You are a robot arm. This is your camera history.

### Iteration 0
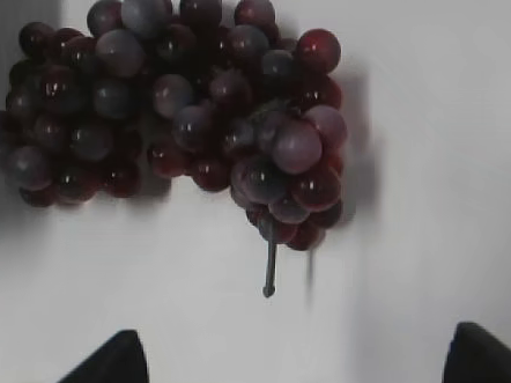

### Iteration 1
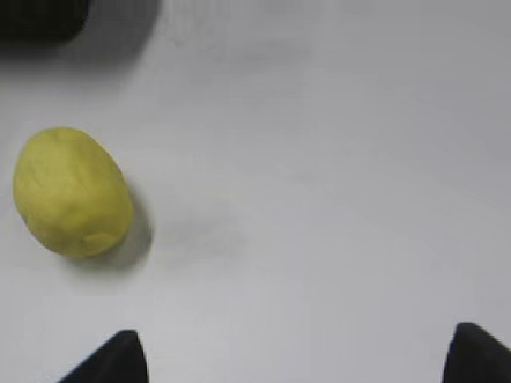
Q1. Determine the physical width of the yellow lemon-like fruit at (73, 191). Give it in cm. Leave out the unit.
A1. 6.1

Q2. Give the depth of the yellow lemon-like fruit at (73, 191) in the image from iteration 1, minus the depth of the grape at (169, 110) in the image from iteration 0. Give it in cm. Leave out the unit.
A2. 8.5

